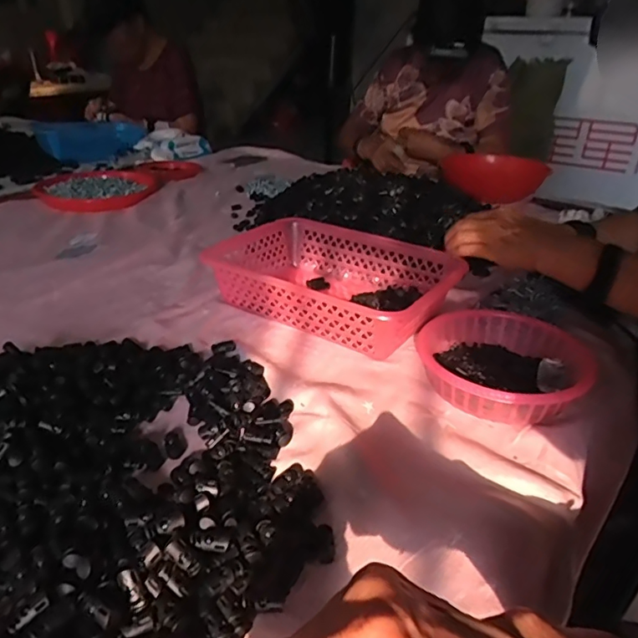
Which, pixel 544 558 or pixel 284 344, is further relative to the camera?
pixel 284 344

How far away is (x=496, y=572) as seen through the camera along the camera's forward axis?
373 mm

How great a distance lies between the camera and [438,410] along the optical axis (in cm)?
52.4

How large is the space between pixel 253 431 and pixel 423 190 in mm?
604

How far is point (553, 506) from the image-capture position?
42.4cm

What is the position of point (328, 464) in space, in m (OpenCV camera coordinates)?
(0.008, 0.125, 0.449)

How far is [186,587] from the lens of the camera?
340 millimetres

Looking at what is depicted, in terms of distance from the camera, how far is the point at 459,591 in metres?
0.36

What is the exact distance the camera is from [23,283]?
72.8cm

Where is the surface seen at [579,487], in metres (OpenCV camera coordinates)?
(0.218, 0.142, 0.447)

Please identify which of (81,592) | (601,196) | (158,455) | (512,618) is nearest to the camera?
(512,618)

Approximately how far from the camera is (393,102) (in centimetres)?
139.3

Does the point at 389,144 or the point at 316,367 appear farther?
the point at 389,144

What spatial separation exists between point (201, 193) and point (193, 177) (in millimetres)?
128

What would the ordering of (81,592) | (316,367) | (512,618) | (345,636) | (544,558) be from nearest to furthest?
(345,636) < (512,618) < (81,592) < (544,558) < (316,367)

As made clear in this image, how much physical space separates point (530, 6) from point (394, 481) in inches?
83.83

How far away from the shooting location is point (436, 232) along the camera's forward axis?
857 mm

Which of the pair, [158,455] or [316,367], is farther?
[316,367]

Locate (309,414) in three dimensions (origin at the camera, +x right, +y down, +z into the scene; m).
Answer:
(-0.009, 0.092, 0.507)

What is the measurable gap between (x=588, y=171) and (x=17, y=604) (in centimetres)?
226.7

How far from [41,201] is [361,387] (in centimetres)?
82.3

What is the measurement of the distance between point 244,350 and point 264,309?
0.252 feet

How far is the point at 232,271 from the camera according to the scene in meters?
0.65
